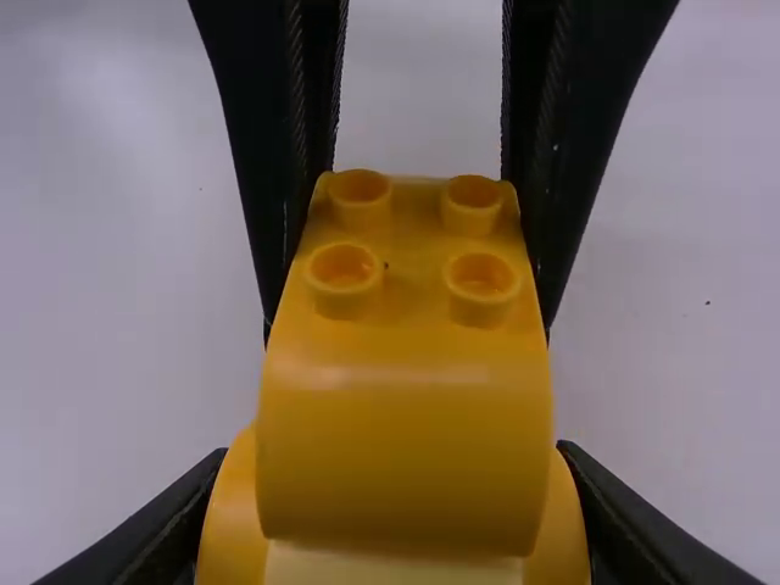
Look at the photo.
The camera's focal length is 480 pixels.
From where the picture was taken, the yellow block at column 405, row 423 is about 57 mm away.
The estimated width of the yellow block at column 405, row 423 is 35 mm.
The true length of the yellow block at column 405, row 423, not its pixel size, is 57 mm.
